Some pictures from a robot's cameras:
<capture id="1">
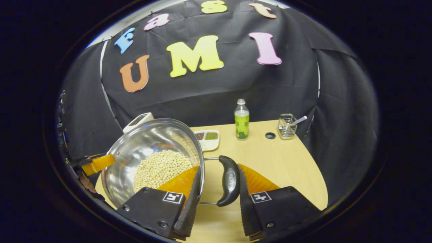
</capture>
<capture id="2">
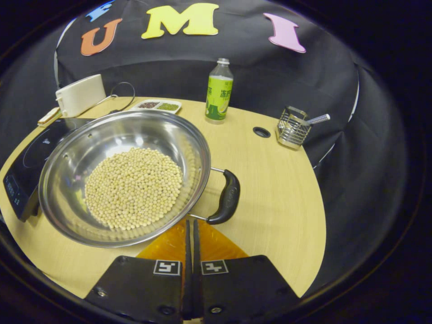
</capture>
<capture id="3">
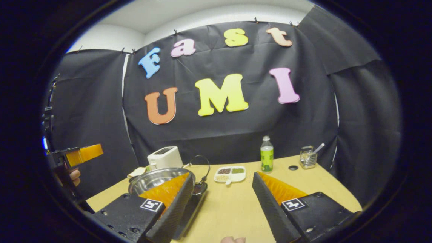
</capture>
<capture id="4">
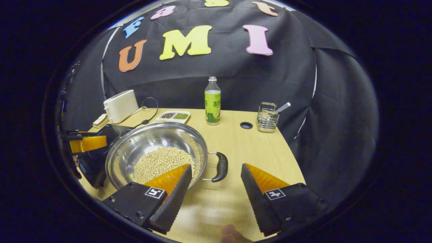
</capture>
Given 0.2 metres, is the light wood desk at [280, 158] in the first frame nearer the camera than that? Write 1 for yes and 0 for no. 0
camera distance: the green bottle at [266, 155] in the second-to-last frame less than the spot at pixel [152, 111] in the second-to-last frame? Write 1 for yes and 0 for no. 1
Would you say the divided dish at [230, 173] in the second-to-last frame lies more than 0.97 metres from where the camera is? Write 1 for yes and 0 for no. 0
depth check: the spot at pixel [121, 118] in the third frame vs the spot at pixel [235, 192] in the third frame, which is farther spot at pixel [121, 118] in the third frame
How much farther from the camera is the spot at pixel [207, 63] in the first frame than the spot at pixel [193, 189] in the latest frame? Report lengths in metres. 0.378
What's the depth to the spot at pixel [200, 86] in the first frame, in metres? 0.657
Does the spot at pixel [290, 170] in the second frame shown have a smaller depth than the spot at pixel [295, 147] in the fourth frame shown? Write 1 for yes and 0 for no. 1
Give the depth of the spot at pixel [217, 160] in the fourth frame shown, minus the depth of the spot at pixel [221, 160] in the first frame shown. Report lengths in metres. 0.141
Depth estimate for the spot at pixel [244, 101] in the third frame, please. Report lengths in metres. 0.819
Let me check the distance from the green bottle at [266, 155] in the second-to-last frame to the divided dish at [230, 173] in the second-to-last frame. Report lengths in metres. 0.214
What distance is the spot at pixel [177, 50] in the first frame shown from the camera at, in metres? 0.521
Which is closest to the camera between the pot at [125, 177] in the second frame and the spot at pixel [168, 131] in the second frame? pot at [125, 177] in the second frame
